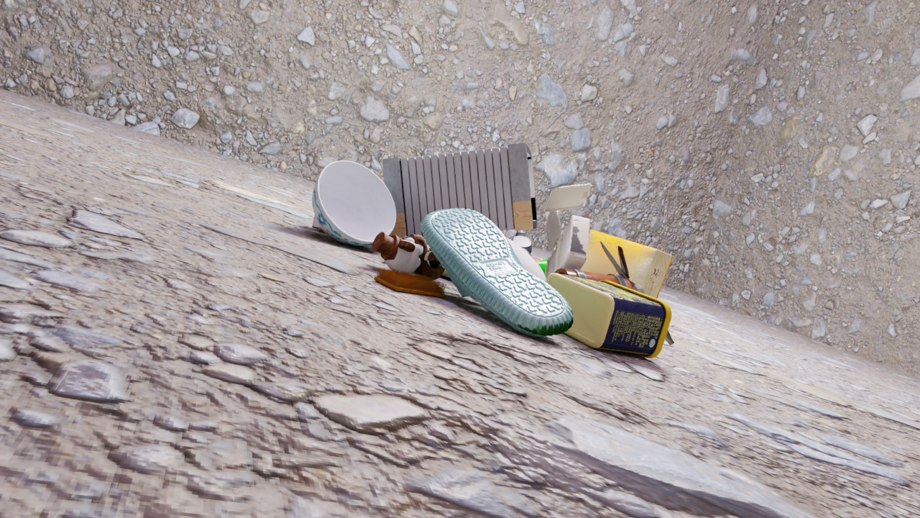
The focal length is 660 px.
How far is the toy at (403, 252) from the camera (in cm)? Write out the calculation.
Edge pixels: (372, 247), (440, 263)
Physical span ≈ 9.5 cm
Span in pixels = √((440 - 372)² + (263 - 247)²) = 70 px
Distance = focal length · physical span / span in pixels = 660 · 9.5 / 70 = 89.6 cm
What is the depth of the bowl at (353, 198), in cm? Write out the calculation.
Edge pixels: (353, 161), (353, 245)
Physical span ≈ 13.4 cm
Span in pixels = 245 - 161 = 84 px
Distance = focal length · physical span / span in pixels = 660 · 13.4 / 84 = 105.3 cm
